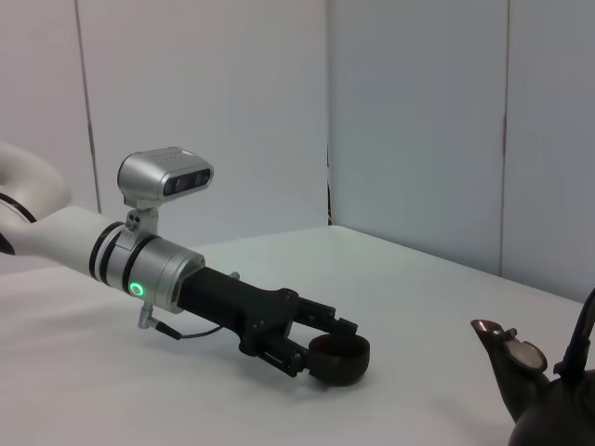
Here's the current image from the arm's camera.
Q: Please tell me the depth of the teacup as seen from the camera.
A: The teacup sits about 0.445 m away.
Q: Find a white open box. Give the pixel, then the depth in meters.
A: I can't find the white open box in this picture.
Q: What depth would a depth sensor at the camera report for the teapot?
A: Around 0.272 m.
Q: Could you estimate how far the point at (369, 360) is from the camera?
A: It's roughly 0.499 m from the lens.
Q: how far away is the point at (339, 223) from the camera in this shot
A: Depth: 1.043 m.
